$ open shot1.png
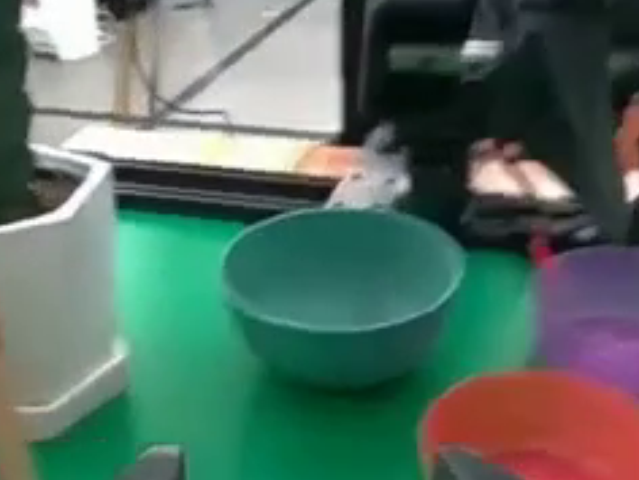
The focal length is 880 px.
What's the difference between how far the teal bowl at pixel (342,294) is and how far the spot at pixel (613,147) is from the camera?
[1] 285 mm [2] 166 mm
[1] 285 mm
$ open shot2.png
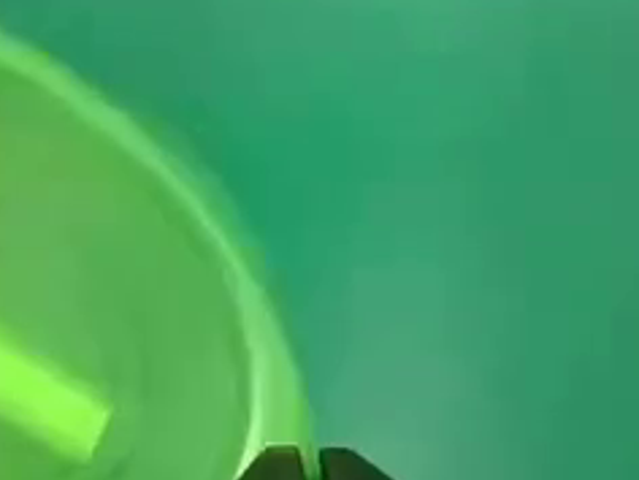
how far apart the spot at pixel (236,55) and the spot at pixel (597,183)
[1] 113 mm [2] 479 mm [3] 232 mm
[1] 113 mm
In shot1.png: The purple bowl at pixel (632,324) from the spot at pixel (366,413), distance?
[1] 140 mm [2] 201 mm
[2] 201 mm
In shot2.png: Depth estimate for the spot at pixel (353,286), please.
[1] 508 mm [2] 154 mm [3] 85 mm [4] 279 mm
[4] 279 mm
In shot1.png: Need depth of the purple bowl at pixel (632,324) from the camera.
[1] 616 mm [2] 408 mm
[1] 616 mm
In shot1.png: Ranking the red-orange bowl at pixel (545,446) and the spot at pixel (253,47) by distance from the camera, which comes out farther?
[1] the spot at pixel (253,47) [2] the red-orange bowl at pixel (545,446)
[1] the spot at pixel (253,47)
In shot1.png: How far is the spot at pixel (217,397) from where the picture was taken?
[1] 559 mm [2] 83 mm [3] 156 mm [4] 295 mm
[1] 559 mm
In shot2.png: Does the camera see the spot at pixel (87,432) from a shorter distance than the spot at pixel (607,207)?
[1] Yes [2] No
[1] Yes
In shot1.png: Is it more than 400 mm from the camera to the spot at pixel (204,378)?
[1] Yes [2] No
[1] Yes
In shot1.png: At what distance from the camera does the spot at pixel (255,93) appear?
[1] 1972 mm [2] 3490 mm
[2] 3490 mm
